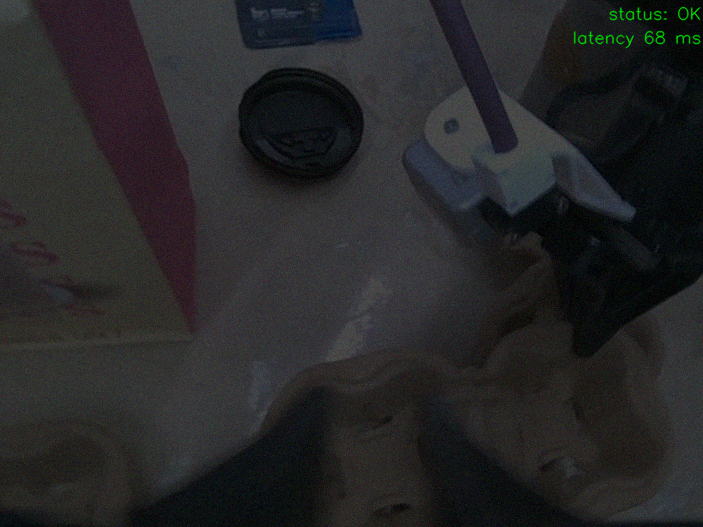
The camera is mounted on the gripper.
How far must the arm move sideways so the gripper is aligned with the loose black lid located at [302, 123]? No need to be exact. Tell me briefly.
Best guess: 7 cm left.
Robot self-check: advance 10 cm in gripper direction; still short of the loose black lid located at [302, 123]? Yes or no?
yes
